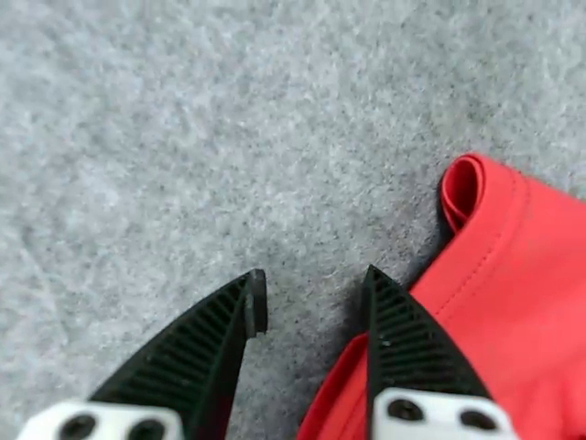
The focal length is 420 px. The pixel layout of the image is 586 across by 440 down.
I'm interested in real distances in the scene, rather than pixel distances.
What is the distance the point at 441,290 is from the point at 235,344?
6.3 centimetres

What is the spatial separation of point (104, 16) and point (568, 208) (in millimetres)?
141

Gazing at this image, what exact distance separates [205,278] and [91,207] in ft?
0.120

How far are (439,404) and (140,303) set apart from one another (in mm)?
82

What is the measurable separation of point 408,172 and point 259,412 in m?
0.091

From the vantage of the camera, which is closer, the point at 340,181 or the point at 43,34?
the point at 43,34

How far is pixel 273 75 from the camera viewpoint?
0.374 feet

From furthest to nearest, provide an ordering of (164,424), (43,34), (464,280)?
(464,280), (43,34), (164,424)

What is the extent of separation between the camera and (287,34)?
113 mm

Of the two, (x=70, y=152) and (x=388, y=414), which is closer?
(x=388, y=414)

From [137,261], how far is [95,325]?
0.072ft

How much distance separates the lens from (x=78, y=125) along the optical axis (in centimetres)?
10.5

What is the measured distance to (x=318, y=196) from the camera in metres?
0.125

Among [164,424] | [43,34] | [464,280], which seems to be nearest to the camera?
[164,424]

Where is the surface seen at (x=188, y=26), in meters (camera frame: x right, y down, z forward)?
(-0.024, -0.048, 0.106)

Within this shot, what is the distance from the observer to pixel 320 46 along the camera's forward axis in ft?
0.379

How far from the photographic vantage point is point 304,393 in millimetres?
139

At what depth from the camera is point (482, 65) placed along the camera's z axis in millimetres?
128

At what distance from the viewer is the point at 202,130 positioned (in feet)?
0.370

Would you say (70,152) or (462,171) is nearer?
(70,152)

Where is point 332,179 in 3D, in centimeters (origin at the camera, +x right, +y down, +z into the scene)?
(1.5, -1.1, 12.5)

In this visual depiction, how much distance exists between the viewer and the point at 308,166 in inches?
4.80

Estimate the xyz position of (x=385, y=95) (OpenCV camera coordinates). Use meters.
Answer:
(0.030, -0.035, 0.123)
